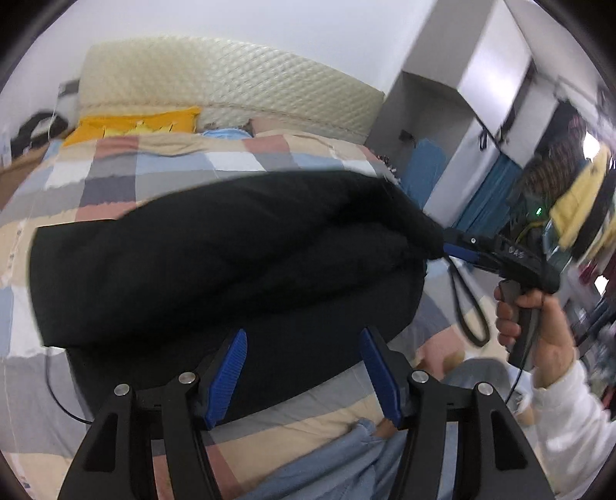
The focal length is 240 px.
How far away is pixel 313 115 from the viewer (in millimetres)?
1125

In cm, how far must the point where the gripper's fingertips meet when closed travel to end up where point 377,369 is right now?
5.1

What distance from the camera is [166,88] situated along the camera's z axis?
2.305 ft

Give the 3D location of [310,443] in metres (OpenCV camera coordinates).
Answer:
(0.007, 0.224, 0.245)

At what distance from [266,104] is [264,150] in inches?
15.15

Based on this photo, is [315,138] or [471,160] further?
[471,160]

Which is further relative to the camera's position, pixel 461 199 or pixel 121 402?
pixel 461 199

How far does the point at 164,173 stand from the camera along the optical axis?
0.58m

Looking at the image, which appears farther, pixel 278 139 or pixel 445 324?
pixel 278 139

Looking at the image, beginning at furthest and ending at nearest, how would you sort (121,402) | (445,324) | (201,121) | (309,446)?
(201,121) > (445,324) > (309,446) > (121,402)

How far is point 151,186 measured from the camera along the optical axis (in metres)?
0.53

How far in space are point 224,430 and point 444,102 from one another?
1.97 metres

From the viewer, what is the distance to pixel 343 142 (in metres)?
1.10

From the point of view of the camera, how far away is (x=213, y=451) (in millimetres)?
198

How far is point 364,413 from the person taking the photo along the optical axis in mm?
297

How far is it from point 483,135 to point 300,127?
1.27 metres

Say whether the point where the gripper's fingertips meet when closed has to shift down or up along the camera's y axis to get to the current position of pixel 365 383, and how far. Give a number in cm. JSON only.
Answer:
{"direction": "down", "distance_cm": 14.4}

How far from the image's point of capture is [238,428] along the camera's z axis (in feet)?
0.75

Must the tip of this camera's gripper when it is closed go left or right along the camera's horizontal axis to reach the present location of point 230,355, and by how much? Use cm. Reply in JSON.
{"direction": "left", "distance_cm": 3.2}

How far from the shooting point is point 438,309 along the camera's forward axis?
0.57 m

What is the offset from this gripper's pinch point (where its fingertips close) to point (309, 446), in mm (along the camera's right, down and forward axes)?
(6, 191, 111)

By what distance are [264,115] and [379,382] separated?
50.36 inches

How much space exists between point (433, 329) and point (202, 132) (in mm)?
1218

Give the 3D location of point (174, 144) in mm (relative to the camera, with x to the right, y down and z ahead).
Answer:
(-459, -437, 661)

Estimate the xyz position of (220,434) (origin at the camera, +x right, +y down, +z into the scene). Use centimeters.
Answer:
(-9.8, 19.3, 21.5)

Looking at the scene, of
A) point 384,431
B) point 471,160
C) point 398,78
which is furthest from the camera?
point 471,160

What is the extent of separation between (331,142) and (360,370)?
40.72 inches
